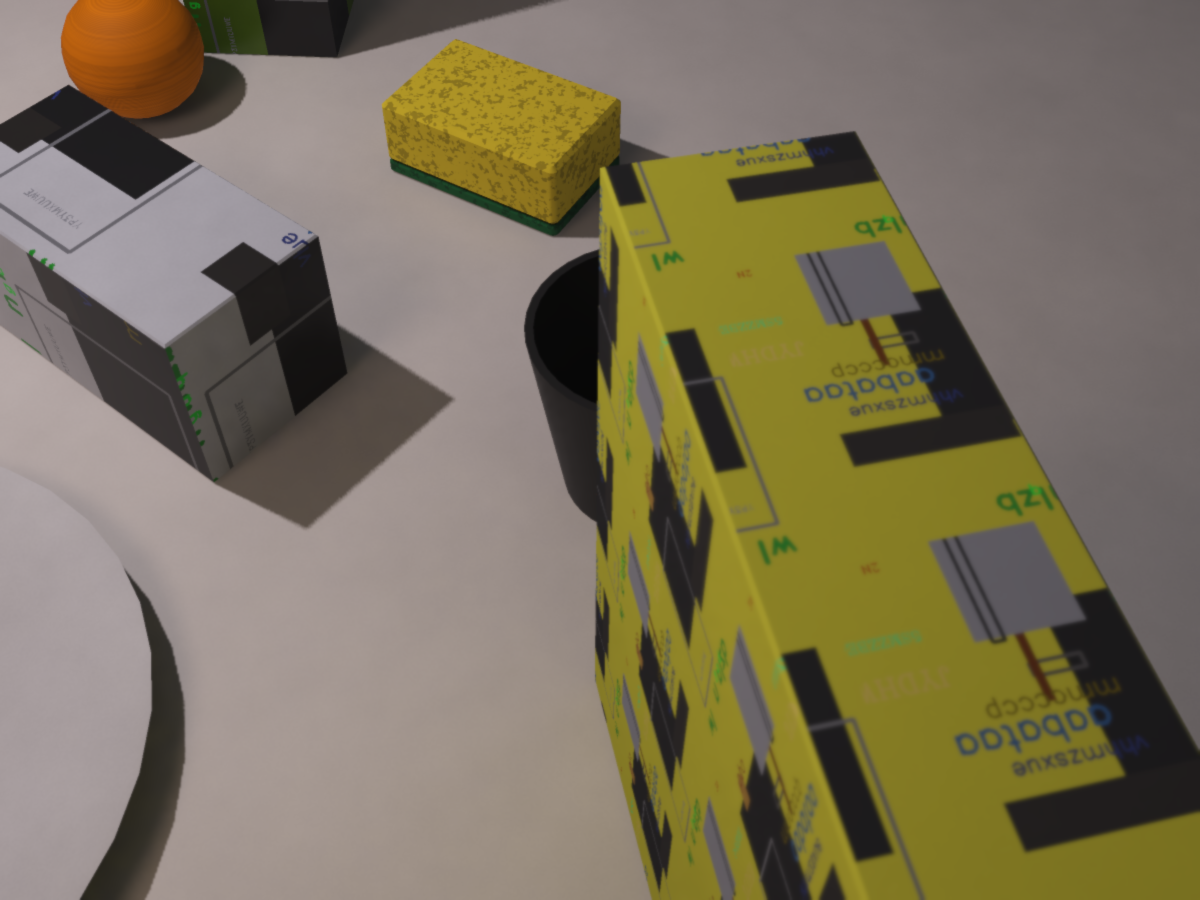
If you stretched a string from the spot at pixel <589, 412> straight to the sponge at <503, 135>, how long would it be? No need to be exact.
192 mm
Camera distance of the sponge at <503, 135>? No need to be exact.
555 mm
From where this photo was taken, how far away is the box at <160, 282>? No need to be exact.
447 mm
Estimate the distance between the camera and the spot at pixel <1143, 547>. No need to be exact.
472 mm
Depth to the spot at pixel <286, 51>, please. No need to be exact.
648 mm
Out of the spot at pixel <33, 778> and the spot at pixel <352, 2>, which one is the farther away?
The spot at pixel <352, 2>
